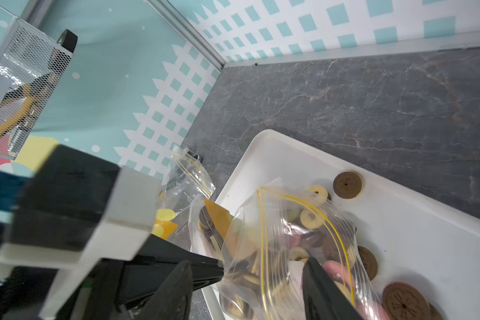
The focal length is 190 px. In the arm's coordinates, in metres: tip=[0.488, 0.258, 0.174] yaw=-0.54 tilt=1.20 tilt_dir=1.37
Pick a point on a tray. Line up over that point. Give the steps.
Tray: pixel (435, 247)
Where the gripper would land: (347, 294)
Offset right in the image ≈ 0.082 m
Offset up in the image ≈ 0.029 m
Image right, in the arm's axes = (cos(yaw), sin(yaw)) = (cos(-0.54), sin(-0.54)) = (0.858, -0.514)
Image up, in the arm's axes = (-sin(yaw), cos(yaw)) = (0.514, 0.858)
Move = offset right × image right + offset up × image up = 0.082 × (0.858, -0.514) + 0.029 × (0.514, 0.858) = (0.085, -0.017) m
Target = tip + move = (0.488, 0.258) + (0.085, -0.017) = (0.573, 0.241) m
Length of the move = √(0.085² + (-0.017)²) = 0.087 m
Lined up already (within 0.02 m)? 0.087 ≥ 0.02, so no
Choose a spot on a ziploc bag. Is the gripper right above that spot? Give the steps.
Ziploc bag: pixel (189, 183)
Where the gripper would land: (347, 294)
Offset right in the image ≈ -0.270 m
Offset up in the image ≈ 0.207 m
Image right, in the arm's axes = (cos(yaw), sin(yaw)) = (cos(-0.54), sin(-0.54)) = (0.858, -0.514)
Image up, in the arm's axes = (-sin(yaw), cos(yaw)) = (0.514, 0.858)
Move = offset right × image right + offset up × image up = -0.270 × (0.858, -0.514) + 0.207 × (0.514, 0.858) = (-0.125, 0.316) m
Target = tip + move = (0.488, 0.258) + (-0.125, 0.316) = (0.363, 0.574) m
Length of the move = √((-0.125)² + 0.316²) = 0.340 m
Lined up (within 0.02 m)? 0.340 ≥ 0.02, so no
